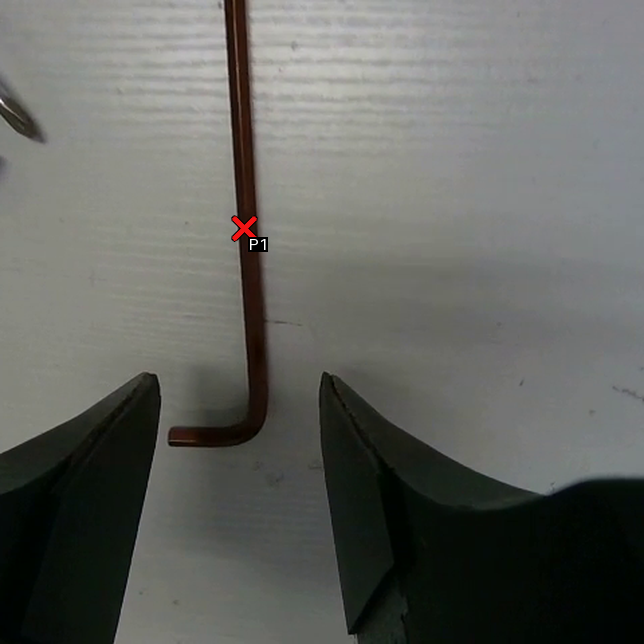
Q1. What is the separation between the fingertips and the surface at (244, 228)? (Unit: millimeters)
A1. Approximately 48 mm.

